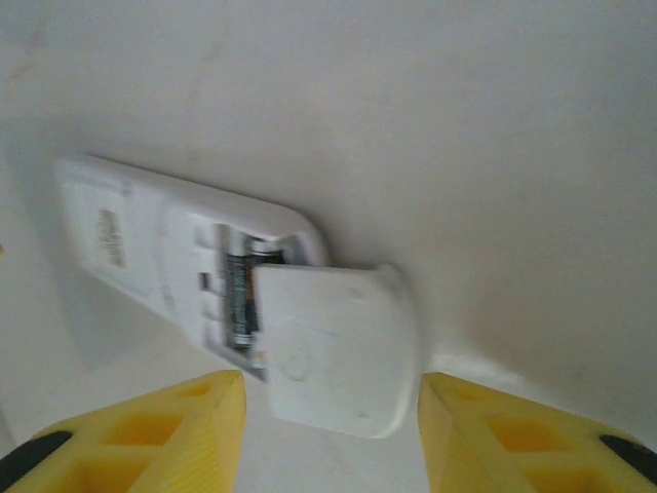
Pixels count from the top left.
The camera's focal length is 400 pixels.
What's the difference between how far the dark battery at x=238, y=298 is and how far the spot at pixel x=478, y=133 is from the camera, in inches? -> 1.5
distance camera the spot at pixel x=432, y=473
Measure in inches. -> 3.3
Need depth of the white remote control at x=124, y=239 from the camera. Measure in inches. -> 6.1
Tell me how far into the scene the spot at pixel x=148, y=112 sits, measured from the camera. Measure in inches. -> 5.9
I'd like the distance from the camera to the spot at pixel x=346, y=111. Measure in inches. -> 4.0
